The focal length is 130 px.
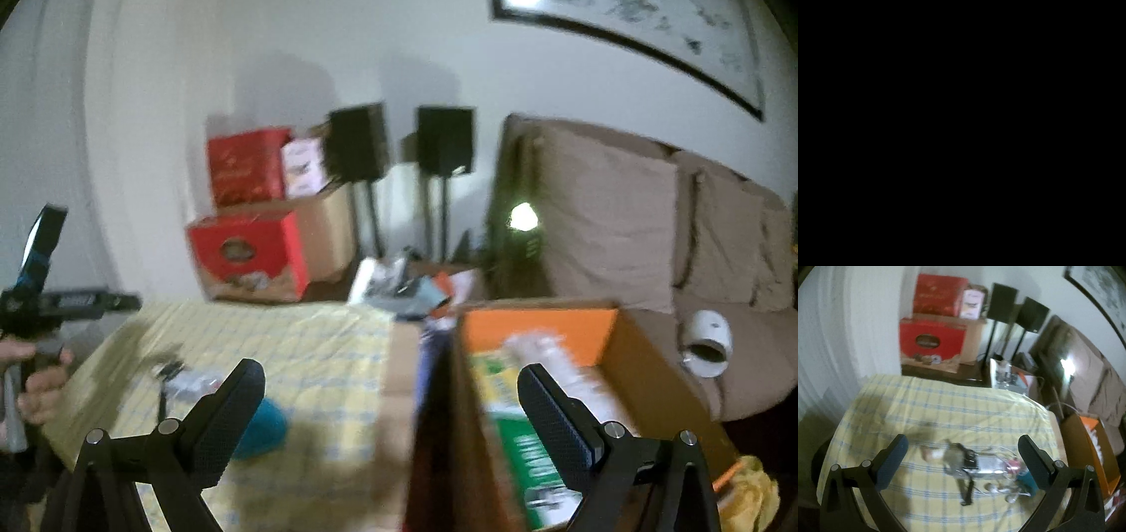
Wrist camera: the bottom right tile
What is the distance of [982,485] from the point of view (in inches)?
7.86

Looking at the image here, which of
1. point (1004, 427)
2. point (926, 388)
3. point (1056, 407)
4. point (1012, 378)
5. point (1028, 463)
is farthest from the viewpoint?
point (1012, 378)

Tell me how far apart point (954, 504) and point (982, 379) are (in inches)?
23.82

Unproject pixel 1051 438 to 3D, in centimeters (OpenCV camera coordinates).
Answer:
(24.8, 11.2, 29.1)

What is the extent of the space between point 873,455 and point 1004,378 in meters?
0.638

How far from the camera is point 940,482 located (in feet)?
0.630

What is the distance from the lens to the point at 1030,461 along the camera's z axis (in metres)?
0.080

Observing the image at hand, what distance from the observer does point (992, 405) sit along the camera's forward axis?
33.4 cm

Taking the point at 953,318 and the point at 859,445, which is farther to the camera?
the point at 953,318

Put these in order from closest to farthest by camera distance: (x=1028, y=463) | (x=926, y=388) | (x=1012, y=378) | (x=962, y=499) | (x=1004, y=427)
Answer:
1. (x=1028, y=463)
2. (x=962, y=499)
3. (x=1004, y=427)
4. (x=926, y=388)
5. (x=1012, y=378)

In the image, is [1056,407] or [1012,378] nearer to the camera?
[1056,407]

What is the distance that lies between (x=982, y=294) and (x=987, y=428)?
617 mm

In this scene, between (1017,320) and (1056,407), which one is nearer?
(1056,407)

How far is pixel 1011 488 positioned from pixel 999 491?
0.089ft

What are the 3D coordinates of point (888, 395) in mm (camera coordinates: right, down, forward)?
(-180, -8, 286)

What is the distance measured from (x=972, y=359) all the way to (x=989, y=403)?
0.453 m

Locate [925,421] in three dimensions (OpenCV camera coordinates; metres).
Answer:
(-0.077, 0.048, 0.266)

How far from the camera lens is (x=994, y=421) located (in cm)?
30.1

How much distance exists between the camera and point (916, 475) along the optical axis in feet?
0.627

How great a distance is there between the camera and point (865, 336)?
0.896ft

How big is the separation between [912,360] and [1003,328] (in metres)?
0.743

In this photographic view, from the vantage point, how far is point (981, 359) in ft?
3.280

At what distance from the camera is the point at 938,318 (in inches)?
20.49
